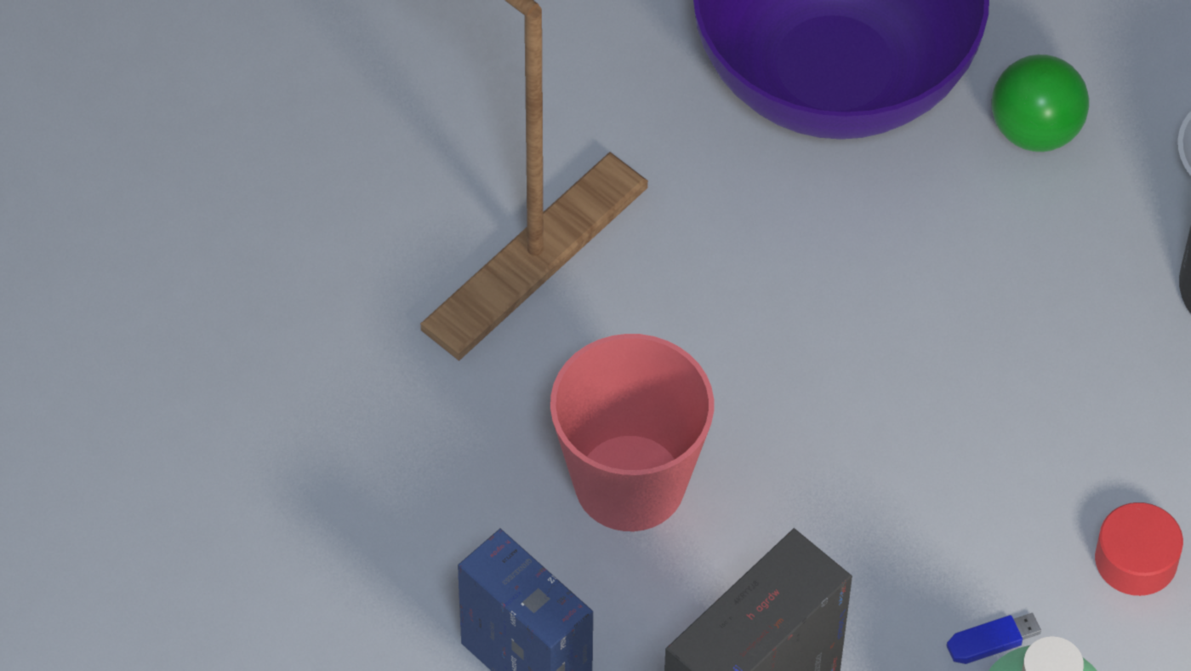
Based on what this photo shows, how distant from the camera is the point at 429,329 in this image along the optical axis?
2.363 metres

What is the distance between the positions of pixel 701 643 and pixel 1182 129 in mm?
525

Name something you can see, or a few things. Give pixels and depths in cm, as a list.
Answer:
- cup (631,427): 232.9 cm
- USB stick (992,638): 226.6 cm

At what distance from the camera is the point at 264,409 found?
2347 mm

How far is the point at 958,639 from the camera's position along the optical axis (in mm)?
2265

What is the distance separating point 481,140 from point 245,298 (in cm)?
17.3

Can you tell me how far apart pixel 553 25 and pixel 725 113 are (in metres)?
0.120

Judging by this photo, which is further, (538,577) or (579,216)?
(579,216)

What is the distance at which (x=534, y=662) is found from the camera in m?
2.199

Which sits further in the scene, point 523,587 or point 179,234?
point 179,234

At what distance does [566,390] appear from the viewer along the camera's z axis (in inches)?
89.30

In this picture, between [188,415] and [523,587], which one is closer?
[523,587]

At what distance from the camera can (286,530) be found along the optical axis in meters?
2.306

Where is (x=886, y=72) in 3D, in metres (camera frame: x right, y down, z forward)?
(0.172, -0.156, 2.465)

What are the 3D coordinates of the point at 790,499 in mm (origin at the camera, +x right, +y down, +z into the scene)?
(109, 91, 2319)

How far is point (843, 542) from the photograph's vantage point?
7.562ft

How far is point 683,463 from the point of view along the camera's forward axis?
2238mm

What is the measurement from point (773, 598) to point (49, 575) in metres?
0.437
